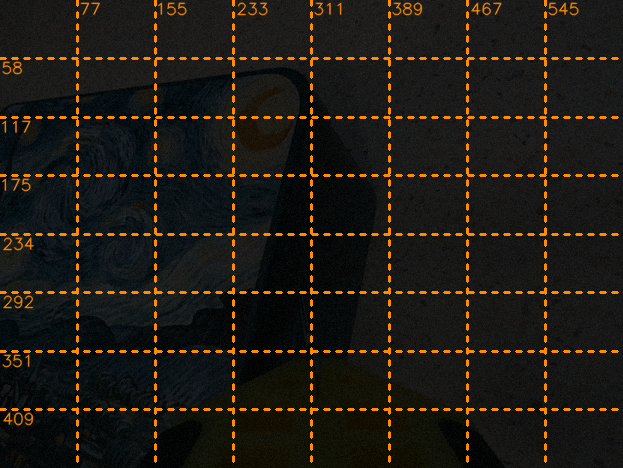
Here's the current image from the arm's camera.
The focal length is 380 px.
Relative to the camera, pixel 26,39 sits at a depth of 15 in.
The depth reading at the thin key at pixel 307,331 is 4 in.
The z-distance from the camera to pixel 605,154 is 5 in.
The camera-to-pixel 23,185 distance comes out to 6 in.
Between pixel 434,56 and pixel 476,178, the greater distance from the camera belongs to pixel 434,56.
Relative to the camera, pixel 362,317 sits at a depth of 6 in.
